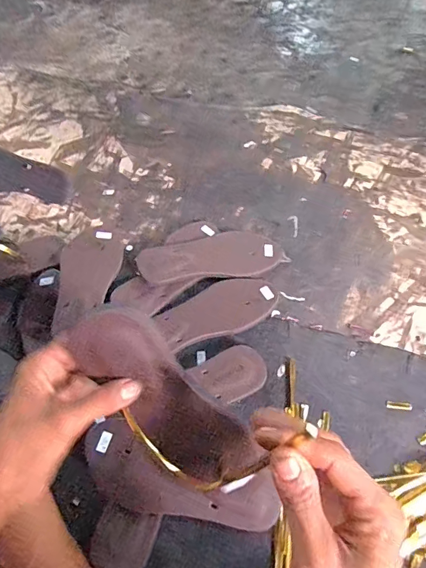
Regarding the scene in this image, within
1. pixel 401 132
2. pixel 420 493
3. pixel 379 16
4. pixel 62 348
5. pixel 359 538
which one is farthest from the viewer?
pixel 379 16

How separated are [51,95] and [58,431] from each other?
0.936 m

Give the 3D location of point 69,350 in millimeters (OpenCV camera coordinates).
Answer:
(-119, 55, 354)

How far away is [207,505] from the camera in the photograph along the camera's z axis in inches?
20.84

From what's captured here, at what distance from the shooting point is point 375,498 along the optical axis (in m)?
0.256

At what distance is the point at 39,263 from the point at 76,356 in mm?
425

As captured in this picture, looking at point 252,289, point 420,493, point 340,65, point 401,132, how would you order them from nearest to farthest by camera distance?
point 420,493
point 252,289
point 401,132
point 340,65

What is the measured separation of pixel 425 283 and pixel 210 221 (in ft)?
1.274

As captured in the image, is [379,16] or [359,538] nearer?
[359,538]

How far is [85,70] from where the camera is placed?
1.071 metres

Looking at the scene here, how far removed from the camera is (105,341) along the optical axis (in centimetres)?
34.1

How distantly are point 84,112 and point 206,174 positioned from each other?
350mm

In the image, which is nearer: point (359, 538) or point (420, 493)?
point (359, 538)

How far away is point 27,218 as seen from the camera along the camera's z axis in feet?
2.745

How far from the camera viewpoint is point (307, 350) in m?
0.647

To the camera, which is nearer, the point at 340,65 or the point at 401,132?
the point at 401,132

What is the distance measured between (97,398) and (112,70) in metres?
0.980

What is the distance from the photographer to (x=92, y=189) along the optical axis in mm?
865

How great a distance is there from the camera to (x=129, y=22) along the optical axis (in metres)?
1.167

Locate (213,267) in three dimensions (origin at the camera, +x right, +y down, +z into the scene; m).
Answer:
(0.000, -0.029, 0.719)

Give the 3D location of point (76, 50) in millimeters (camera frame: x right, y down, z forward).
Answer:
(-359, -613, 1118)

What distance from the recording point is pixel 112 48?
1111 millimetres

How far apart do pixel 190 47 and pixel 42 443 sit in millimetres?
1083
